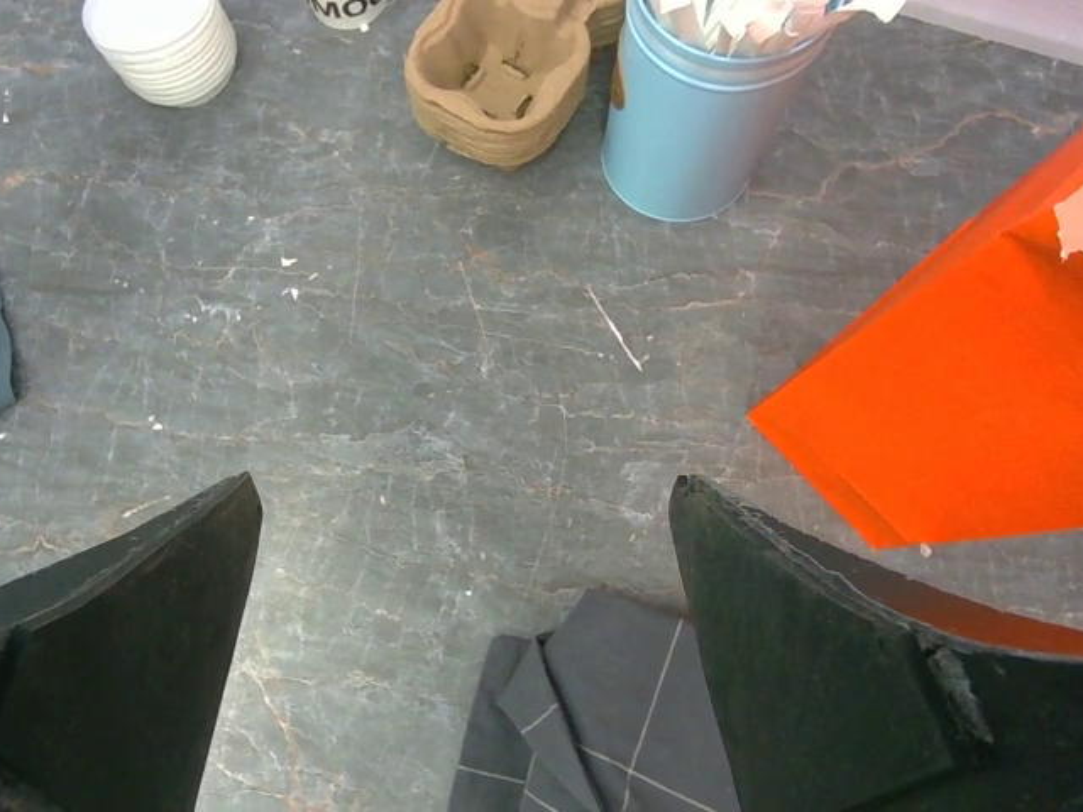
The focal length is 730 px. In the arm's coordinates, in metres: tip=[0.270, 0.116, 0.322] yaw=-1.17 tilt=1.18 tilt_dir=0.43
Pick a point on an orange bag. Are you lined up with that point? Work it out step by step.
Orange bag: at (984, 418)
Going straight down, the gripper lands at: (501, 582)
Offset right in the image ≈ 0.196 m
Offset up in the image ≈ 0.052 m
Image right, in the arm's axes = (cos(yaw), sin(yaw)) = (cos(-1.17), sin(-1.17)) = (0.390, -0.921)
Image up, in the arm's axes = (-sin(yaw), cos(yaw)) = (0.921, 0.390)
Move = offset right × image right + offset up × image up = 0.196 × (0.390, -0.921) + 0.052 × (0.921, 0.390) = (0.124, -0.160) m
Goal = tip + move = (0.270, 0.116) + (0.124, -0.160) = (0.394, -0.044) m
Length of the move = √(0.124² + (-0.160)²) = 0.202 m
Lined up (within 0.02 m)? 0.202 ≥ 0.02, so no
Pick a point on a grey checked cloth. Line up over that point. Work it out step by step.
Grey checked cloth: at (591, 735)
Going straight down, the gripper lands at: (501, 582)
Offset right in the image ≈ 0.047 m
Offset up in the image ≈ -0.081 m
Image right, in the arm's axes = (cos(yaw), sin(yaw)) = (cos(-1.17), sin(-1.17)) = (0.390, -0.921)
Image up, in the arm's axes = (-sin(yaw), cos(yaw)) = (0.921, 0.390)
Move = offset right × image right + offset up × image up = 0.047 × (0.390, -0.921) + (-0.081) × (0.921, 0.390) = (-0.056, -0.075) m
Goal = tip + move = (0.270, 0.116) + (-0.056, -0.075) = (0.214, 0.041) m
Length of the move = √((-0.056)² + (-0.075)²) = 0.094 m
Lined up before the move (within 0.02 m)? 0.094 ≥ 0.02, so no
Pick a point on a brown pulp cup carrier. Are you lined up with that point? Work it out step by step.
Brown pulp cup carrier: at (496, 63)
Going straight down, the gripper lands at: (501, 582)
Offset right in the image ≈ 0.003 m
Offset up in the image ≈ 0.345 m
Image right, in the arm's axes = (cos(yaw), sin(yaw)) = (cos(-1.17), sin(-1.17)) = (0.390, -0.921)
Image up, in the arm's axes = (-sin(yaw), cos(yaw)) = (0.921, 0.390)
Move = offset right × image right + offset up × image up = 0.003 × (0.390, -0.921) + 0.345 × (0.921, 0.390) = (0.319, 0.132) m
Goal = tip + move = (0.270, 0.116) + (0.319, 0.132) = (0.589, 0.248) m
Length of the move = √(0.319² + 0.132²) = 0.345 m
Lined up (within 0.02 m)? 0.345 ≥ 0.02, so no
